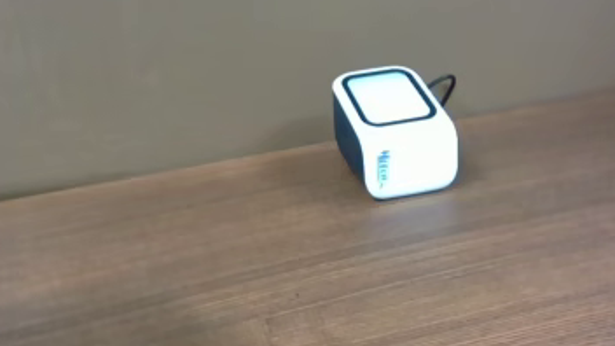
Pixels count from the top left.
Q1. Can you tell how far the spot at (51, 28) is from the camera, in cm? Digits only.
A1. 54.2

Q2. I want to know how far the spot at (563, 149) is from the camera. (Unit: cm) Digits only.
A2. 61.1

Q3. how far is it the spot at (16, 210) to the spot at (51, 28)
(Unit: cm) Digits only.
A3. 18.7

Q4. Looking at this photo, what's the depth of the spot at (297, 242), in cm? Digits only.
A4. 47.6

Q5. Estimate the camera's range to the spot at (30, 228). (Unit: cm) Digits only.
A5. 52.2

Q6. How far from the camera would you say the spot at (367, 208) is, in cm? Digits only.
A6. 51.9

Q7. What's the distance to the spot at (16, 210) from the camera position, in cm? Digits only.
A7. 55.4

